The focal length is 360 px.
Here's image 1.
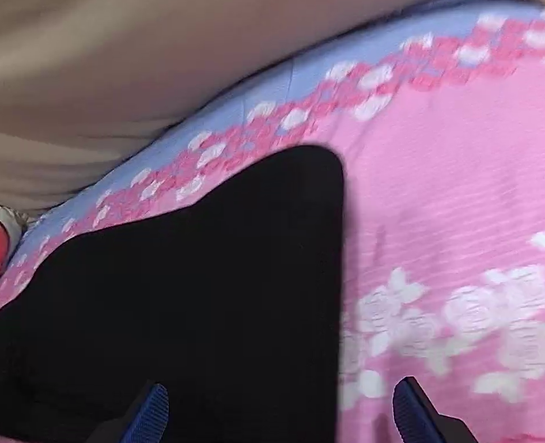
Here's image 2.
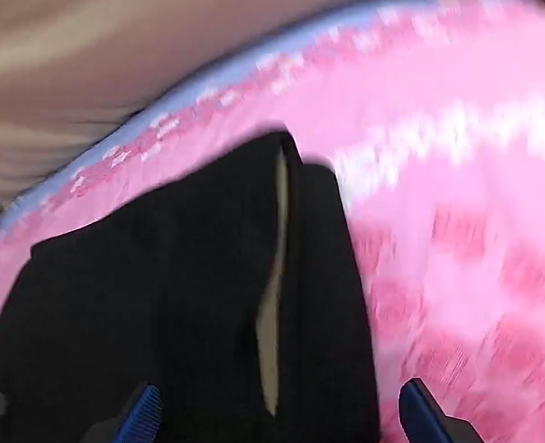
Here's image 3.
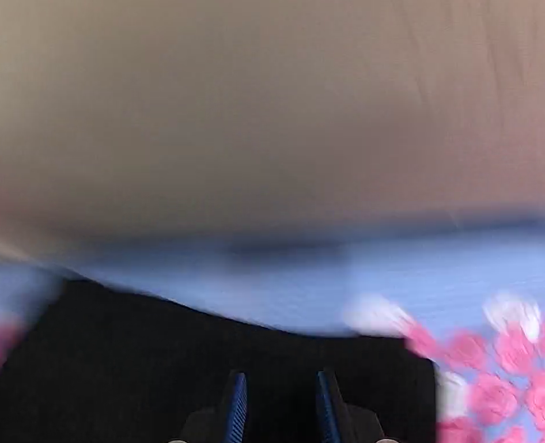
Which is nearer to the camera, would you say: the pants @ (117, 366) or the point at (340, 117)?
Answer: The point at (340, 117)
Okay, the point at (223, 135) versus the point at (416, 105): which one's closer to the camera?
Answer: The point at (416, 105)
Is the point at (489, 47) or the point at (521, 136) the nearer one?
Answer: The point at (489, 47)
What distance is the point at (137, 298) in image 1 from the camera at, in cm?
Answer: ~22.7 cm
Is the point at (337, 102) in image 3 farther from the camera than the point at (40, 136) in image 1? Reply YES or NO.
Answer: NO
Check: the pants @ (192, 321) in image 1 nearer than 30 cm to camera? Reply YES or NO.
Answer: YES
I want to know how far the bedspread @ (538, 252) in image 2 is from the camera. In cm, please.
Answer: ~13.0 cm
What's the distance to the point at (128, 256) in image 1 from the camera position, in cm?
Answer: ~26.5 cm
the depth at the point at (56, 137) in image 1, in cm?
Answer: ~47.0 cm
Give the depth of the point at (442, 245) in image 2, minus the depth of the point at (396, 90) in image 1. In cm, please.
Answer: -12.0 cm
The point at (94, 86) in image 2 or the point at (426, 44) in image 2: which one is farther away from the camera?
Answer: The point at (94, 86) in image 2
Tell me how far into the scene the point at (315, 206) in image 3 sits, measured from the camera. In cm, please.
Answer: ~19.8 cm
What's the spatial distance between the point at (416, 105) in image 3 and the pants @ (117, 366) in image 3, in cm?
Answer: ~19.8 cm
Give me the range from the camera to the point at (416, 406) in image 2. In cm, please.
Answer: ~8.7 cm
